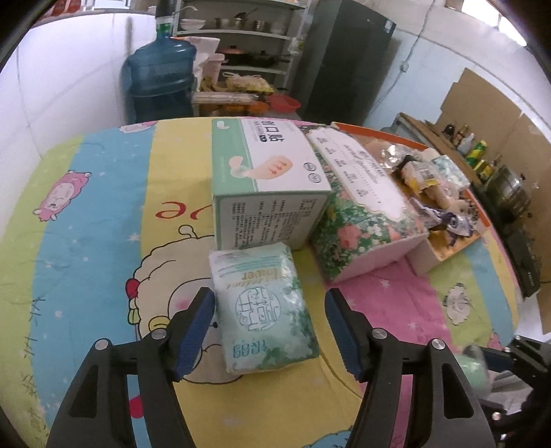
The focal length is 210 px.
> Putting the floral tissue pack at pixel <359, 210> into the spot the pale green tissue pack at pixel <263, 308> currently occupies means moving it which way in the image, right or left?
left
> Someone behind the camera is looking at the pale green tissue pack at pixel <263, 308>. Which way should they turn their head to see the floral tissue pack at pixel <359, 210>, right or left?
right
